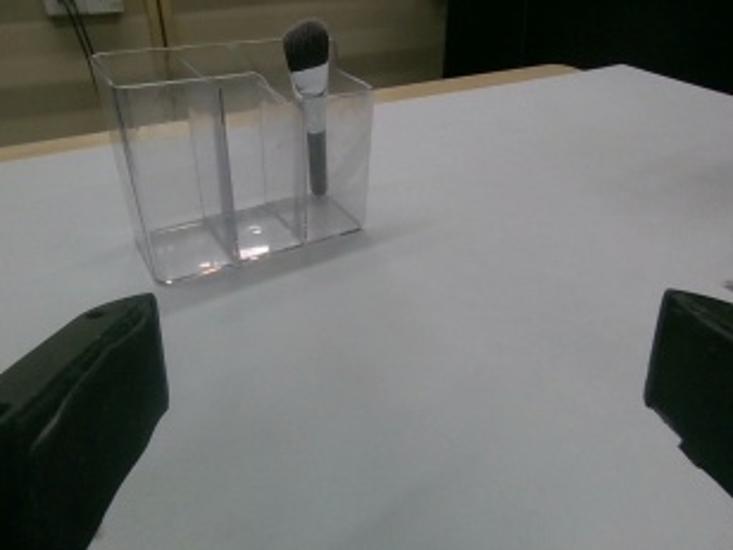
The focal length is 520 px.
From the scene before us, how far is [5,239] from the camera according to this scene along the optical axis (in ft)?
0.96

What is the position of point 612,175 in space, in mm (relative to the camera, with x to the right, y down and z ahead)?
(193, -78, 408)

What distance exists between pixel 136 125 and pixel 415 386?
163 mm

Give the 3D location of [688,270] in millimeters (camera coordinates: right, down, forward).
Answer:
(188, -3, 305)

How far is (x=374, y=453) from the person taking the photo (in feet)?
0.63

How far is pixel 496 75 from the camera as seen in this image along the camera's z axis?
2.299ft

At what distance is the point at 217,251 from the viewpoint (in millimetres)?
269

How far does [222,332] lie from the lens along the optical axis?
24.1cm

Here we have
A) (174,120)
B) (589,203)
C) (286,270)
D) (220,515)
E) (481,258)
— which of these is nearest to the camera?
(220,515)

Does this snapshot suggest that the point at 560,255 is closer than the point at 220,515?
No

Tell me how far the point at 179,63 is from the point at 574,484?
0.26m

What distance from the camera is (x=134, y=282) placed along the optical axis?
268mm

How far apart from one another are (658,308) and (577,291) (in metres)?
0.04

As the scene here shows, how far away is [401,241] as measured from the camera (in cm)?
31.3

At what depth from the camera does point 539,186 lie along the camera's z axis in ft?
1.26

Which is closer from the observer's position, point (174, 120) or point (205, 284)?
point (174, 120)

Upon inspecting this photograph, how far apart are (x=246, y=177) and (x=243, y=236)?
0.111ft

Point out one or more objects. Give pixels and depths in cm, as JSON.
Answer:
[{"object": "fluffy makeup brush", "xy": [308, 89], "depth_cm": 25.0}]
